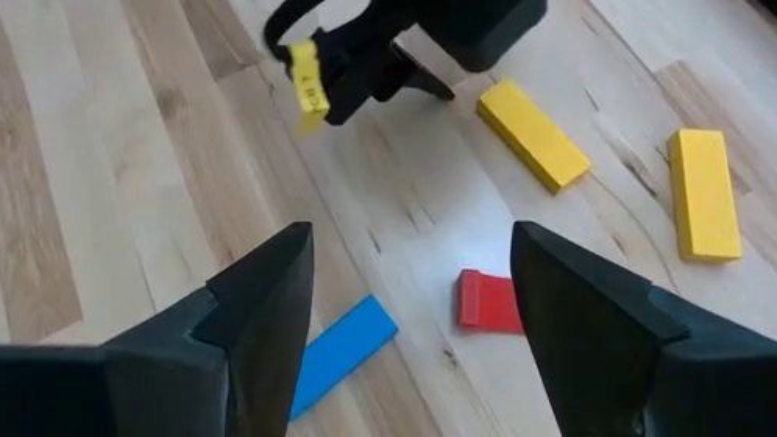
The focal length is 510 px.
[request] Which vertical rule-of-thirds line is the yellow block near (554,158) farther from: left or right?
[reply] left
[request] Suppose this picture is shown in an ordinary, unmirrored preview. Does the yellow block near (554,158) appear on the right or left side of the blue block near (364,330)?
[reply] right
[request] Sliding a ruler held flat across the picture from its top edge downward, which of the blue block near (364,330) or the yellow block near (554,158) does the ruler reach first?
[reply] the yellow block
